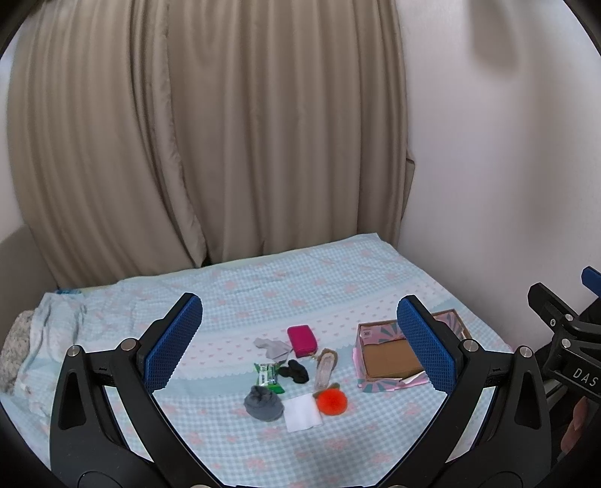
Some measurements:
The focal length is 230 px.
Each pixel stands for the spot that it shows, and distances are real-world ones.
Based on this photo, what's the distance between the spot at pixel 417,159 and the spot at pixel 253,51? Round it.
35 in.
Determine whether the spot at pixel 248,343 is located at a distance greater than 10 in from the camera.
Yep.
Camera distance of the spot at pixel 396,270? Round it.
34 in.
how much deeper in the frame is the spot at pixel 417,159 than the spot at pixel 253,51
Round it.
14 in.
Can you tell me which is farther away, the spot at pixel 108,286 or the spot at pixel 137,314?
The spot at pixel 108,286.
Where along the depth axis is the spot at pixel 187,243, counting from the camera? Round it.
35 in.
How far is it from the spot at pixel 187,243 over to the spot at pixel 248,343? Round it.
20 in.
